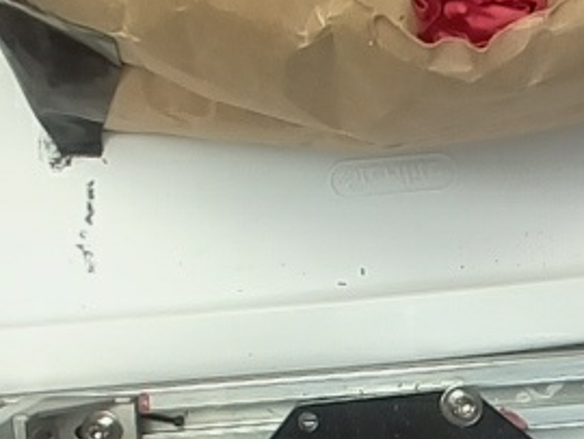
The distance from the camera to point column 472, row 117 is 18 centimeters.
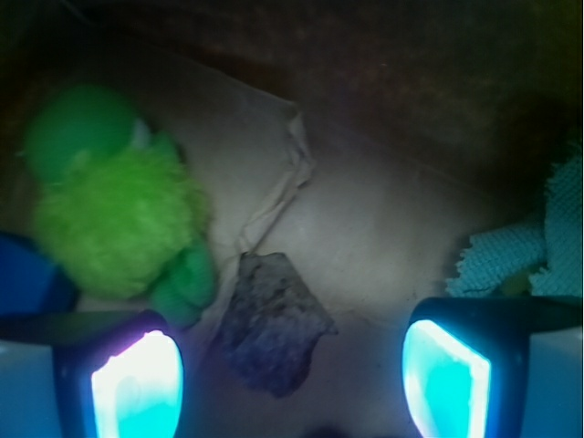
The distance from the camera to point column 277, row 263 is 9 centimeters.
